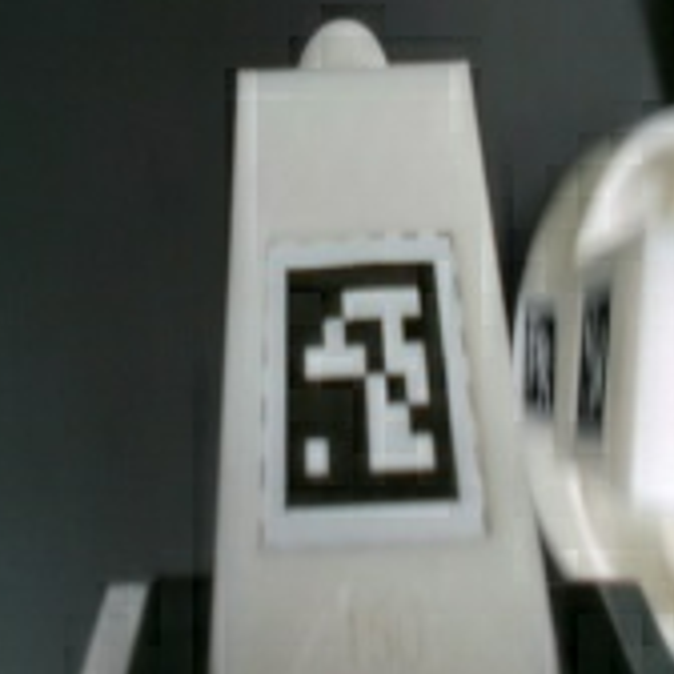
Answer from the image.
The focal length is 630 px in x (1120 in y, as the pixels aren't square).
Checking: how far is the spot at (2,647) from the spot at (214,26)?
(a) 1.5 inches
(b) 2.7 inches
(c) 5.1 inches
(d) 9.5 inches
(c) 5.1 inches
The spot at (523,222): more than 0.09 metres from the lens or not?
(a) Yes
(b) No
(a) Yes
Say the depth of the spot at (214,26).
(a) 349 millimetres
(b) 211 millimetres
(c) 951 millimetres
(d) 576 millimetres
(b) 211 millimetres
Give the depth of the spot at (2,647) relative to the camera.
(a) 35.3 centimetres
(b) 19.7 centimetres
(b) 19.7 centimetres
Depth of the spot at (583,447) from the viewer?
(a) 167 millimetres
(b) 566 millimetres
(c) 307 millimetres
(a) 167 millimetres
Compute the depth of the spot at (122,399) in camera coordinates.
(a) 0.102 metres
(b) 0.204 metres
(b) 0.204 metres
